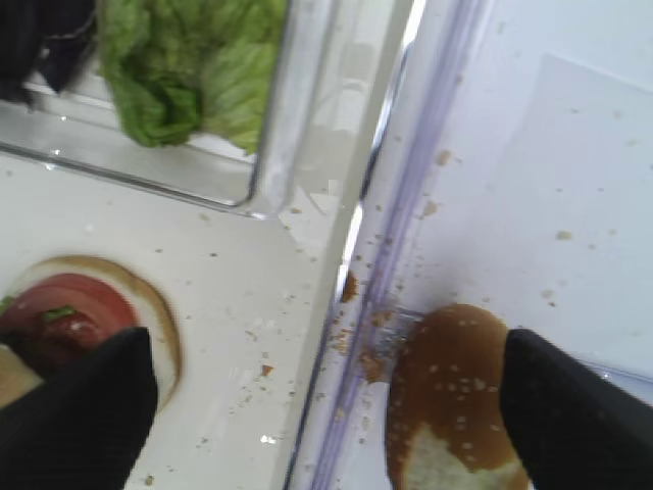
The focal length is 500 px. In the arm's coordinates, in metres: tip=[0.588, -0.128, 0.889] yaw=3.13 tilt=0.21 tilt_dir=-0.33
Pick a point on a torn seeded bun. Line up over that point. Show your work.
Torn seeded bun: pixel (447, 441)
Going straight down, the gripper lands at: (377, 227)
Error right in the picture ~ 0.033 m
Error up in the picture ~ -0.050 m
Picture right, in the arm's axes = (cos(yaw), sin(yaw)) = (cos(3.13), sin(3.13)) = (-1.000, 0.012)
Picture up, in the arm's axes = (-sin(yaw), cos(yaw)) = (-0.012, -1.000)
Move = error right * picture right + error up * picture up = 0.033 * (-1.000, 0.012) + (-0.050) * (-0.012, -1.000) = (-0.032, 0.050) m
New position = tip + move = (0.588, -0.128) + (-0.032, 0.050) = (0.556, -0.078) m
Distance to move = sqrt((-0.032)**2 + 0.050**2) = 0.059 m
Lined up before the move (within 0.02 m)? 0.059 >= 0.02, so no
